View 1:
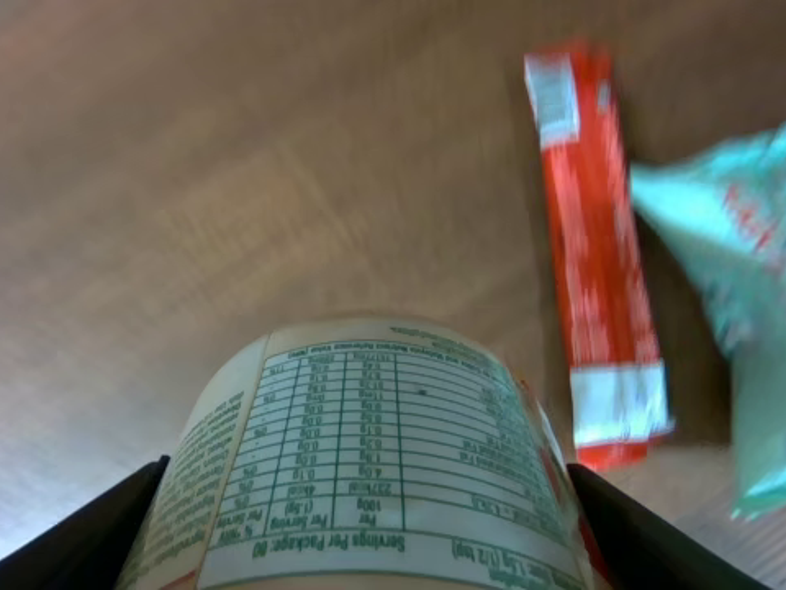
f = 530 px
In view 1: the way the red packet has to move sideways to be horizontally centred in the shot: left.
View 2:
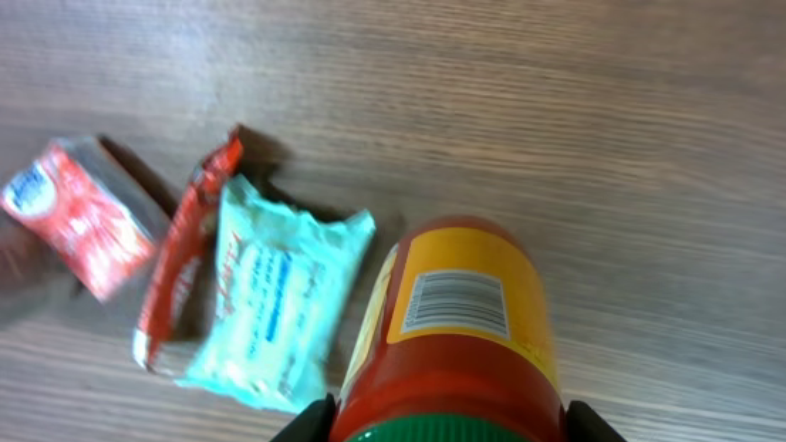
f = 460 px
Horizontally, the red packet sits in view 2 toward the left.
